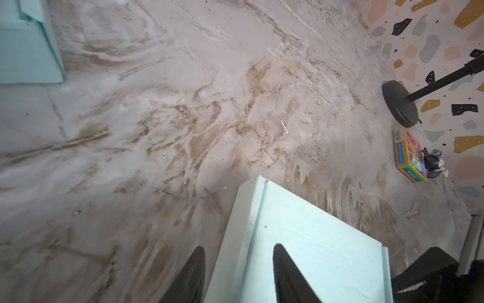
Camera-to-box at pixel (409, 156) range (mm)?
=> The camera is 313mm from the box at pixel (409, 156).
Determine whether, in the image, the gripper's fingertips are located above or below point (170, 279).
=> The gripper's fingertips appear above point (170, 279) in the image.
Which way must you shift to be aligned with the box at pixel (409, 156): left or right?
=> Right, I think.
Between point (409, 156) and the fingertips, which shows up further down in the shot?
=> In the shot, the fingertips appear further down.
